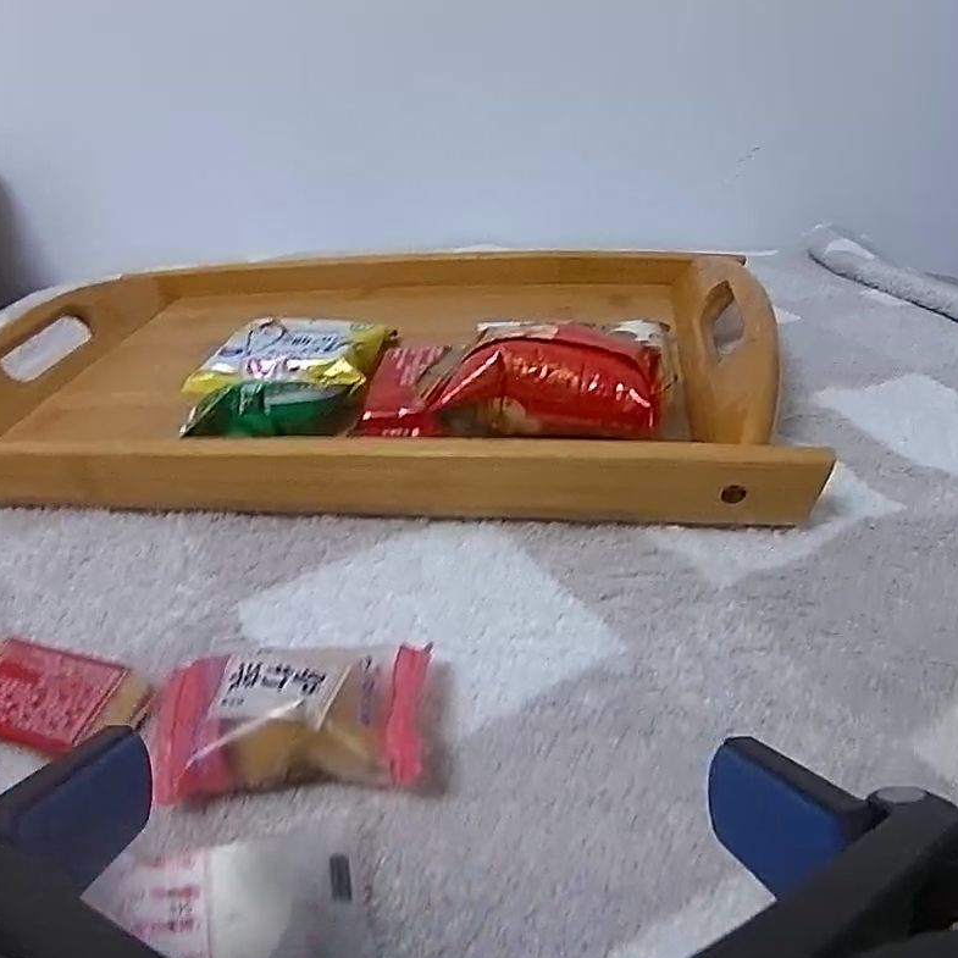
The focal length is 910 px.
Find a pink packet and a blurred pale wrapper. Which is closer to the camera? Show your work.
Pink packet: pixel (298, 724), depth ≈ 20.6 cm
Blurred pale wrapper: pixel (200, 901), depth ≈ 17.3 cm
Depths: 17.3 < 20.6
Closer to the camera: blurred pale wrapper
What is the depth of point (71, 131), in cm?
72.9
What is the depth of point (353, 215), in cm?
73.3
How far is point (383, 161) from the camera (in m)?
0.70
